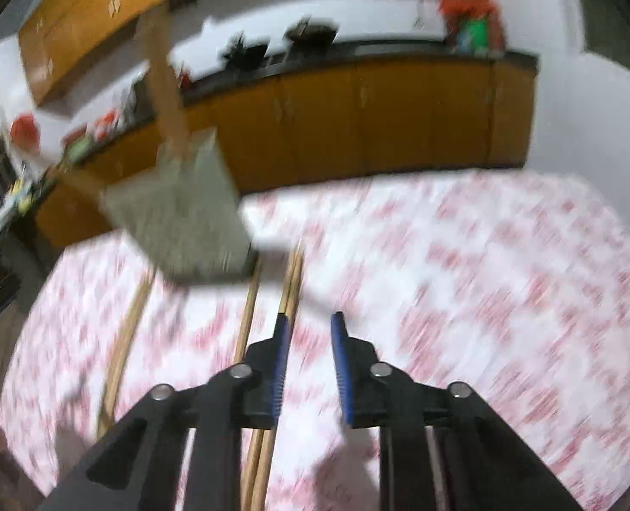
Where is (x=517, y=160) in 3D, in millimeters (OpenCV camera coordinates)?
(1358, -635, 1286)

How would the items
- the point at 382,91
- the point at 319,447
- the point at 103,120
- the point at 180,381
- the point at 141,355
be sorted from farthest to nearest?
the point at 103,120 → the point at 382,91 → the point at 141,355 → the point at 180,381 → the point at 319,447

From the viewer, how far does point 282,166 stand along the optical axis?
4.672 ft

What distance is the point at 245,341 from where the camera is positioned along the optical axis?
222mm

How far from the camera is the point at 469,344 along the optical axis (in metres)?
0.18

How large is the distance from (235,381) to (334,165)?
1.46 meters

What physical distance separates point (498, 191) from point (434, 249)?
17.8 centimetres

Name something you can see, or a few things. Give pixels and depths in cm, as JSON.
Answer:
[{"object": "holder", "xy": [179, 218], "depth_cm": 21.2}]

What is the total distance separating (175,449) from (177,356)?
7.76 inches

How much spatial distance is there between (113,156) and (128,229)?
5.433 feet

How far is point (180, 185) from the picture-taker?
185 millimetres

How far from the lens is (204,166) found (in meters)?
0.19

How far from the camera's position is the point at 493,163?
1330mm

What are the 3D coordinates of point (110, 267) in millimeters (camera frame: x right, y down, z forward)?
(-350, 20, 350)

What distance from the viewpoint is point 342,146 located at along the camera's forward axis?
4.379 feet

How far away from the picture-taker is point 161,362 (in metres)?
0.22

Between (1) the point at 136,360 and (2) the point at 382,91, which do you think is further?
(2) the point at 382,91

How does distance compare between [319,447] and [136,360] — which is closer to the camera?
[319,447]
